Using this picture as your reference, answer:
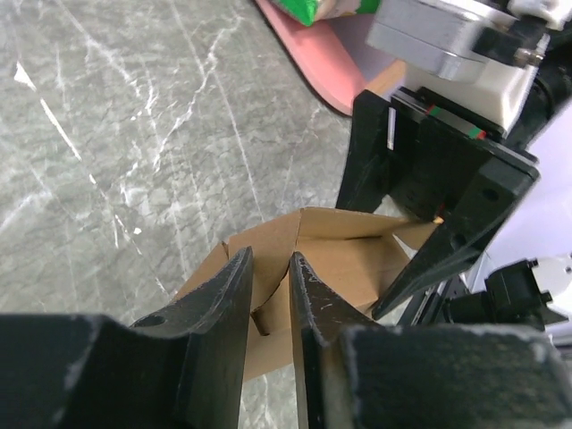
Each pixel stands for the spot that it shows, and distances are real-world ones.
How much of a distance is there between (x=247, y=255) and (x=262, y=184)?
0.922 ft

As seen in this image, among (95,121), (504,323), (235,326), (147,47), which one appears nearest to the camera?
(235,326)

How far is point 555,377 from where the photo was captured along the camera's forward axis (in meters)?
0.031

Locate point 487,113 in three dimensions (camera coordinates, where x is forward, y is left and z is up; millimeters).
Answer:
(164, -96, 49)

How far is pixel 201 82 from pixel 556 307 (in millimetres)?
508

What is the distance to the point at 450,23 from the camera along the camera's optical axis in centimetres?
12.4

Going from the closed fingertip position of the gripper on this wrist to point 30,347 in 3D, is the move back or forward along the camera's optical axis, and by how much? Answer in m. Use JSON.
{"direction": "back", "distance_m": 0.115}

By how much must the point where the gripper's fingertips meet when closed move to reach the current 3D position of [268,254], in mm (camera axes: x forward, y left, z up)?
(-2, 1, 2)

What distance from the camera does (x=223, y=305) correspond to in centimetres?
9.2

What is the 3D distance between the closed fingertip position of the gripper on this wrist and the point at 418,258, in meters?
0.094

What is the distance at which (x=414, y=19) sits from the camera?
0.132 m

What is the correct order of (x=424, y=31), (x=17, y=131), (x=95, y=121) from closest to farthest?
1. (x=424, y=31)
2. (x=17, y=131)
3. (x=95, y=121)

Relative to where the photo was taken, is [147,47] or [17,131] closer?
[17,131]

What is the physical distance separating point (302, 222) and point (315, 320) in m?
0.081

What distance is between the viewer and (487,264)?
0.744m

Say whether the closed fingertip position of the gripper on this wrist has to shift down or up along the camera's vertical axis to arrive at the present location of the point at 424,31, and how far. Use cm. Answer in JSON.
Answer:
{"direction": "up", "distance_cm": 8.7}

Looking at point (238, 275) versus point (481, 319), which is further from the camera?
point (481, 319)

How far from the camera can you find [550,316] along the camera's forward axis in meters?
0.426

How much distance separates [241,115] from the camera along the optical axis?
1.475ft

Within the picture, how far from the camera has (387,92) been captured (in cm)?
59.5

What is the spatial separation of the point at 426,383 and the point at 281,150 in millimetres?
450

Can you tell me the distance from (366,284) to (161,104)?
29.3 centimetres

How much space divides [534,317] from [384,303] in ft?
1.123

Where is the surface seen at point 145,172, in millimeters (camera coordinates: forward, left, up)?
(324, 130, 41)

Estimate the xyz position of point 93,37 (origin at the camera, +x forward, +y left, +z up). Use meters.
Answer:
(0.356, 0.197, 0.184)

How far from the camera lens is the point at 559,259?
0.423 metres

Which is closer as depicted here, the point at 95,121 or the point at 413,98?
the point at 413,98
